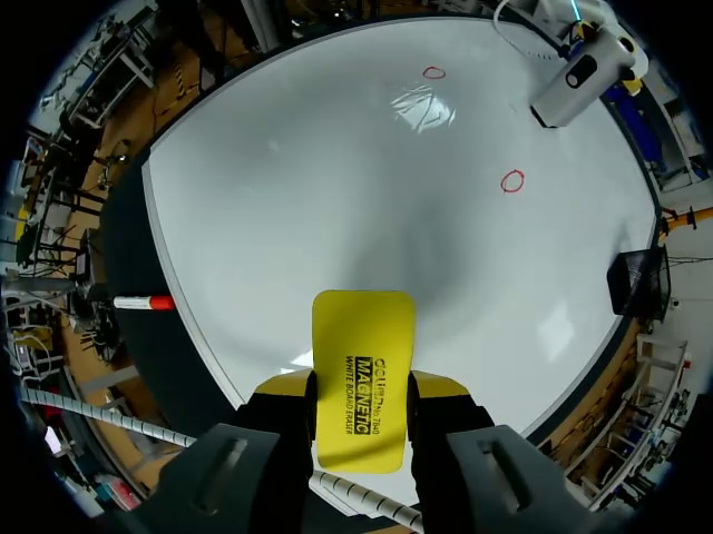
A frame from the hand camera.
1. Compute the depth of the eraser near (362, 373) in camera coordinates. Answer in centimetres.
Approx. 10.6 cm
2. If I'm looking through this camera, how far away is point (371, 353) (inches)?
Approx. 4.2 in
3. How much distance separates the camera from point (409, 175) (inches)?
Approx. 7.6 in
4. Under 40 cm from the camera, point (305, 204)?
Yep
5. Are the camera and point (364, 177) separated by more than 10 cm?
Yep
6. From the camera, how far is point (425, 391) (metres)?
Approx. 0.090 m
